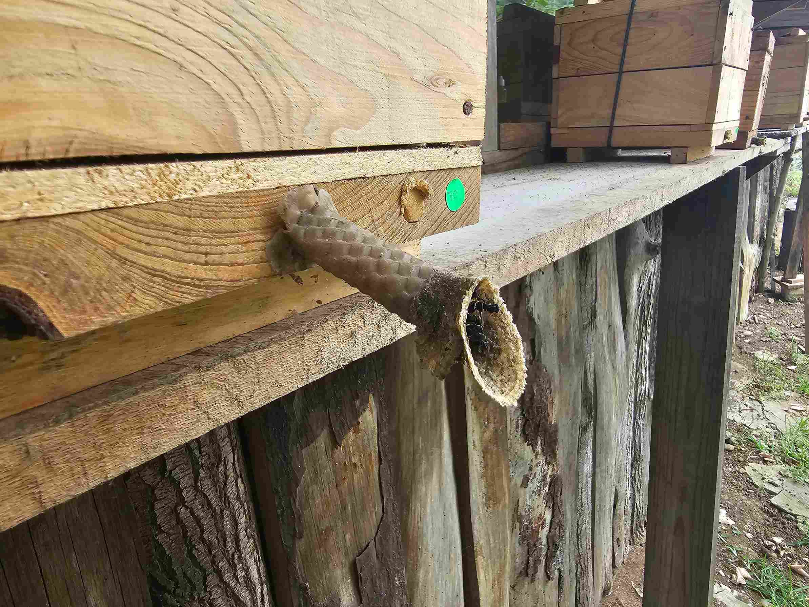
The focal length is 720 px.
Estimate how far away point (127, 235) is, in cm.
51.0
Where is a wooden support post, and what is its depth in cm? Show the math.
Location: (773, 211)
Edge pixels: (757, 292), (793, 137)
Apparent size = √((793 - 757)² + (292 - 137)²) = 159 px
True size ≈ 68.0 cm
Depth = focal length × true size / apparent size = 720 × 68.0 / 159 = 307.9 cm
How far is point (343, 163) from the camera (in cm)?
57.7
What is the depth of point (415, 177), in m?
0.616
